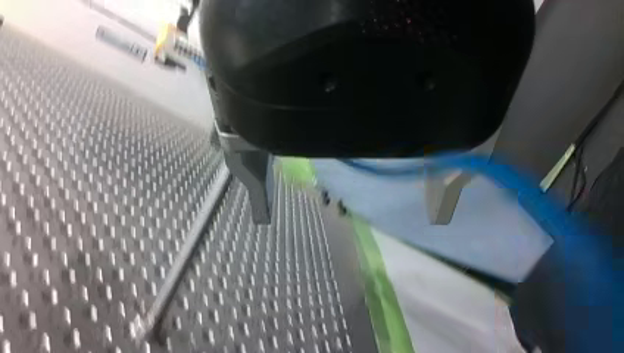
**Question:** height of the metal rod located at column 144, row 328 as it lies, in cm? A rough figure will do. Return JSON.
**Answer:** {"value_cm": 9}

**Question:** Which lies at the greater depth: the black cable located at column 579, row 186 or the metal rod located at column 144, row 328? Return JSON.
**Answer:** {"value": "black cable"}

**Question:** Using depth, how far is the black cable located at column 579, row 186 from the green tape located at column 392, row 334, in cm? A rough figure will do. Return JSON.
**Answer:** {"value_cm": 83}

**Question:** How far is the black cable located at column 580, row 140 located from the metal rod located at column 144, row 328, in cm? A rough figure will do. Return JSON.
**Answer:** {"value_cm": 110}

